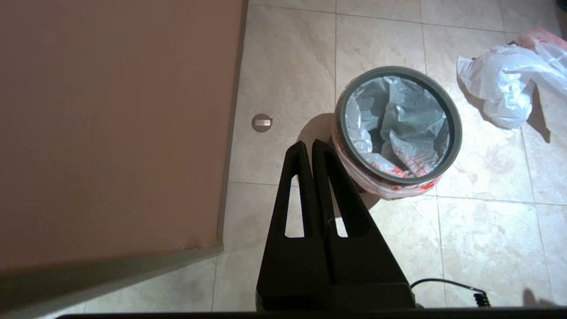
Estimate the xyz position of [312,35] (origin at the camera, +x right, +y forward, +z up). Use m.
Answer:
(0.096, 0.935, 0.422)

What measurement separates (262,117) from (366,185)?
412 mm

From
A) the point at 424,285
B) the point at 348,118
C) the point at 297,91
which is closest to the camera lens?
the point at 348,118

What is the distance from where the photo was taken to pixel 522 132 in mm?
894

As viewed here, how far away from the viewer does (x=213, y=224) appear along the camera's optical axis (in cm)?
69.3

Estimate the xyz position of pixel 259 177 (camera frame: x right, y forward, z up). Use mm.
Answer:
(-68, 814, -37)

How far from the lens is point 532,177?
86.0 centimetres

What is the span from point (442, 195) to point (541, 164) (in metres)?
0.345

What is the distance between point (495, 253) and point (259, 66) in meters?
0.877

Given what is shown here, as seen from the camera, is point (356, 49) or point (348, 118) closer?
point (348, 118)

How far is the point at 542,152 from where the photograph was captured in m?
0.883

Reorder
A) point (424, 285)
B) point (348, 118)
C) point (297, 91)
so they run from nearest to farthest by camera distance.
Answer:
point (348, 118), point (424, 285), point (297, 91)

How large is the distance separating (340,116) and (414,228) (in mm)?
444

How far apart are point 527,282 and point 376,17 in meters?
0.916

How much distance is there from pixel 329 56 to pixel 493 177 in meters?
0.620

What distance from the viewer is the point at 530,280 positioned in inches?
30.96

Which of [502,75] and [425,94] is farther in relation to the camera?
[502,75]

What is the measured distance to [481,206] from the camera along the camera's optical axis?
32.61 inches

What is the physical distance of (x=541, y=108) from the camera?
36.22 inches

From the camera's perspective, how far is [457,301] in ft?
2.512

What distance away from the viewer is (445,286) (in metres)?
0.769

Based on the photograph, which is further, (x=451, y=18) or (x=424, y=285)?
(x=451, y=18)

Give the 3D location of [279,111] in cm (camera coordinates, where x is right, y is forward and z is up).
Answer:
(-1.3, 86.8, 16.0)
